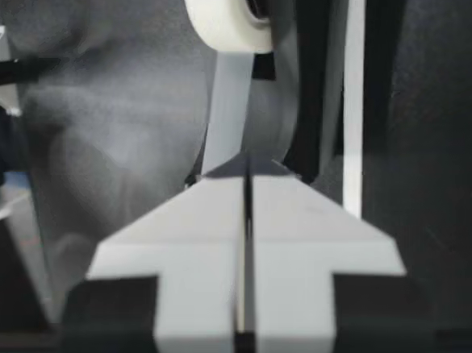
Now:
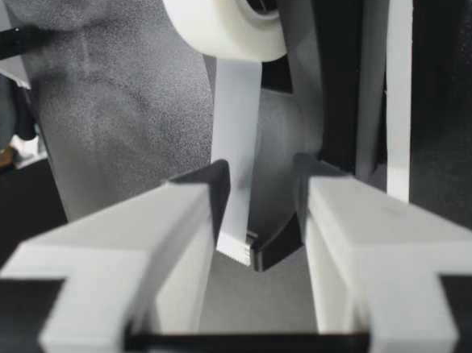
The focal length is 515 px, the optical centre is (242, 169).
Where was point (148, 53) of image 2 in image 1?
[142, 73]
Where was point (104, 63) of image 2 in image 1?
[99, 85]
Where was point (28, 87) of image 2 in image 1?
[18, 114]
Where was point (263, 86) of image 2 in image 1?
[253, 76]
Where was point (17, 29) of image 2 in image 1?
[16, 60]
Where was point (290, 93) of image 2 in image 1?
[272, 78]
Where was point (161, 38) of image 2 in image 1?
[156, 59]
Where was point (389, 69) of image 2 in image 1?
[347, 71]
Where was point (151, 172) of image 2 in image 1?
[134, 186]
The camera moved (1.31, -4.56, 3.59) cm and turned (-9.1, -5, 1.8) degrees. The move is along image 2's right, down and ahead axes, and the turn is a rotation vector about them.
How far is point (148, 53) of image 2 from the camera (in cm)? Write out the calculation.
Match in image 1: (142, 73)
Lens distortion: small
With the camera's turn undone = (142, 73) rotated by (9.1, 5, -1.8) degrees = (180, -10)
Disparity in y = -10 - 53 = -63 px
Pixels from centre = -10 - 169 = -179 px
Depth = (focal length * move down - pixels from centre * move ahead) / disparity = (515 * (-4.56) - (-179) * 3.59) / (-63) = (-2348.4 - (-642.61)) / (-63) = -1705.79 / (-63) = 27.1 cm
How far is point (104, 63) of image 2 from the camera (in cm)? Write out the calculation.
Match in image 1: (99, 85)
Lens distortion: small
With the camera's turn undone = (99, 85) rotated by (9.1, 5, -1.8) degrees = (138, 5)
Disparity in y = 5 - 63 = -58 px
Pixels from centre = 5 - 169 = -164 px
Depth = (focal length * move down - pixels from centre * move ahead) / disparity = (515 * (-4.56) - (-164) * 3.59) / (-58) = (-2348.4 - (-588.76)) / (-58) = -1759.64 / (-58) = 30.3 cm
